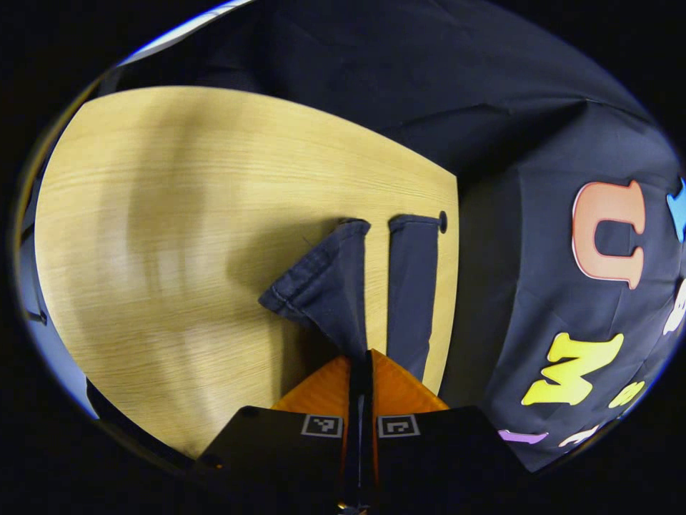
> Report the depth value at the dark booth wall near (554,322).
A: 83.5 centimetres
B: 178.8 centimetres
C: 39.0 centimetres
C: 39.0 centimetres
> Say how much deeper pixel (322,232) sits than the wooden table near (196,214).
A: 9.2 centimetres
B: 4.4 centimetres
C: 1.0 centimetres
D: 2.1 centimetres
A: 9.2 centimetres
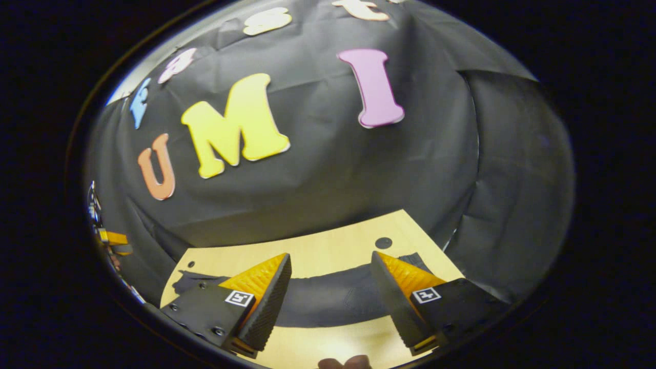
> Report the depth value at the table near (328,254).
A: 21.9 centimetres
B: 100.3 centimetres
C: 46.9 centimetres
C: 46.9 centimetres
